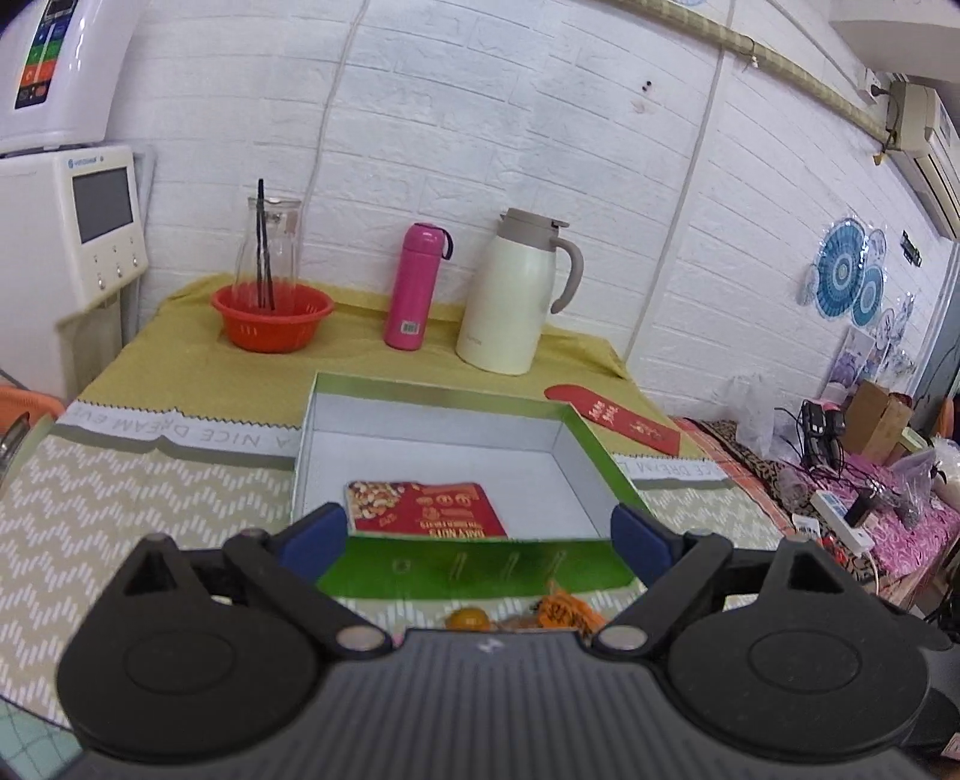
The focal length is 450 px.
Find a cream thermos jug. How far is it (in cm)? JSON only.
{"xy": [508, 304], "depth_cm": 67.8}
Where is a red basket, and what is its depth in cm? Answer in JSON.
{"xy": [251, 331], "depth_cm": 52.7}
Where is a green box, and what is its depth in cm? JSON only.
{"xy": [551, 483], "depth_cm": 47.4}
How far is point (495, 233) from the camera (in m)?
0.73
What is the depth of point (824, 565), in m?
0.07
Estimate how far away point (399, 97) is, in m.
0.57
